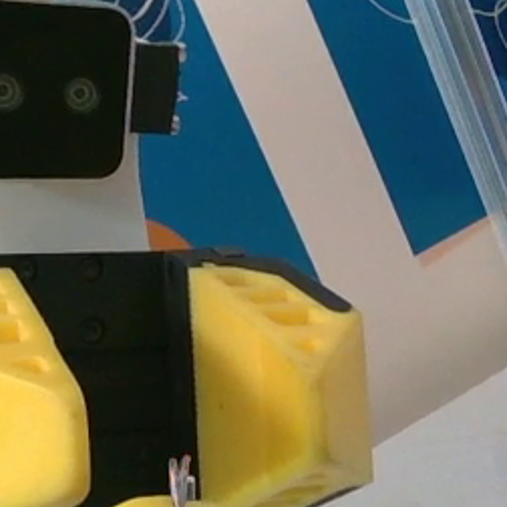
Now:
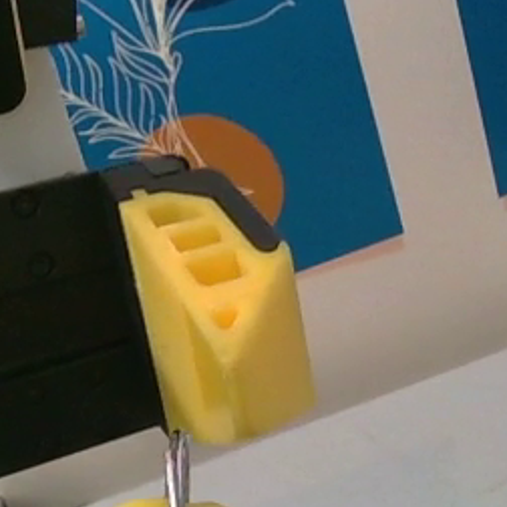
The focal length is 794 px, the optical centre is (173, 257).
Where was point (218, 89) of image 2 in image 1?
hidden
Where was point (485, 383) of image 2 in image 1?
[435, 439]
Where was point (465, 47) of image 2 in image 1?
[355, 119]
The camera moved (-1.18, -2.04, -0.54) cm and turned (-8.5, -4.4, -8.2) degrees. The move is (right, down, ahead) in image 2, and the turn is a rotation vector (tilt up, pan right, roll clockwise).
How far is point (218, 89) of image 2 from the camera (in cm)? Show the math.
In image 1: hidden, so can't triangulate
Depth by eye ≈ 75.3 cm
